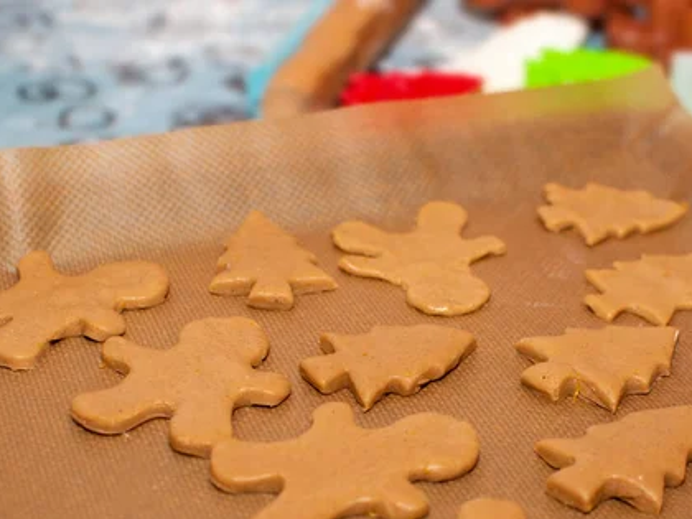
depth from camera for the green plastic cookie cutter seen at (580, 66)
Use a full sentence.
The z-distance from the camera to the green plastic cookie cutter seen at (580, 66) is 842 millimetres.
